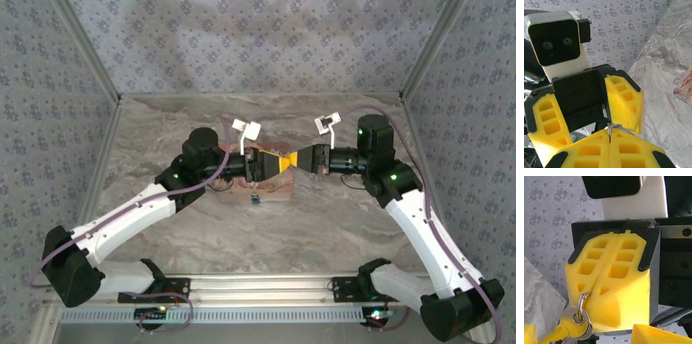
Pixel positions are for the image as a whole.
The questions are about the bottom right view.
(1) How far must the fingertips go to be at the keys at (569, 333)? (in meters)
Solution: It measures 0.007 meters.
